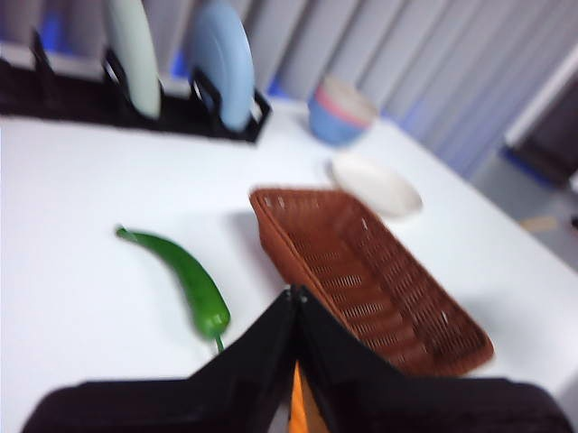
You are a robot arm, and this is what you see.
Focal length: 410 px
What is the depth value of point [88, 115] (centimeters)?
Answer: 55.6
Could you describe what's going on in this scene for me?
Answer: A dark gripper reaches over a white tabletop, with something orange partly hidden behind its fingers. Nearby are a green cucumber-like vegetable and an empty brown basket. Further back are a white dish, a blue and pink bowl-like item, and a rack with plates standing in it, in front of a ridged, curtain-like backdrop.
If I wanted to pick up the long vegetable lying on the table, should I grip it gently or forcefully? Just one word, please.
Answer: Gently
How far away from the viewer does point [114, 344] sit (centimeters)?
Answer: 34.3
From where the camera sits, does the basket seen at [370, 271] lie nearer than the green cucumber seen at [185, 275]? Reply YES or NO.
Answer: NO
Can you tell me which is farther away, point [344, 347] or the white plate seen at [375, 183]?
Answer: white plate seen at [375, 183]
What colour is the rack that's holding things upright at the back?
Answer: Black
